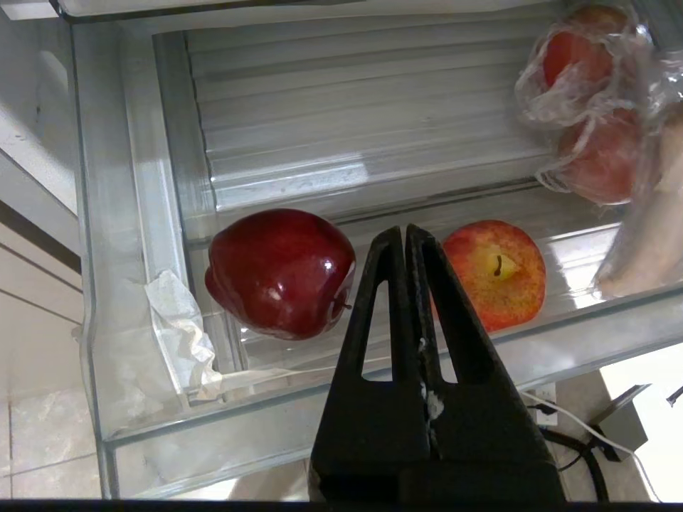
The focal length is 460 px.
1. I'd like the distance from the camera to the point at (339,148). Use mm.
approximately 369 millimetres
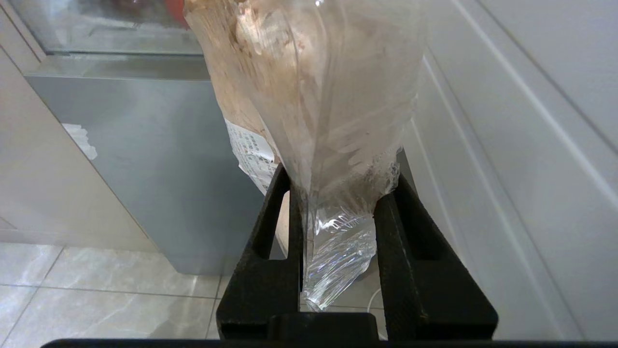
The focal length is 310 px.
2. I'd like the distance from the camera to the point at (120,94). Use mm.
approximately 518 millimetres
